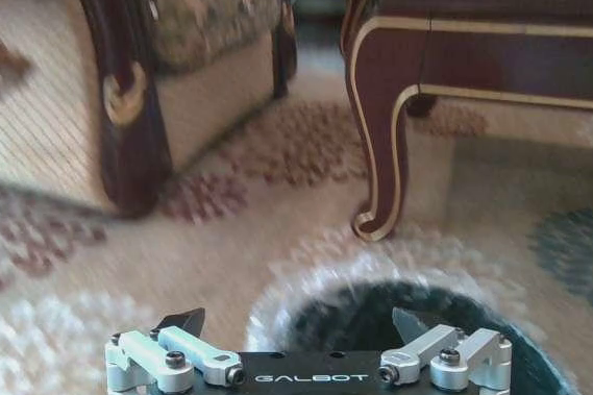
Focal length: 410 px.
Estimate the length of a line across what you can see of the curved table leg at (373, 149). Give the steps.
True size ≈ 39.8 cm
Endpoints: (362, 238), (389, 27)
Size in pixels = sqrt((389 - 362)^2 + (238 - 27)^2) = 213 px
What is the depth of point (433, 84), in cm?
63.4
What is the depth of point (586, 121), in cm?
132.7
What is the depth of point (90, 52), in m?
0.71
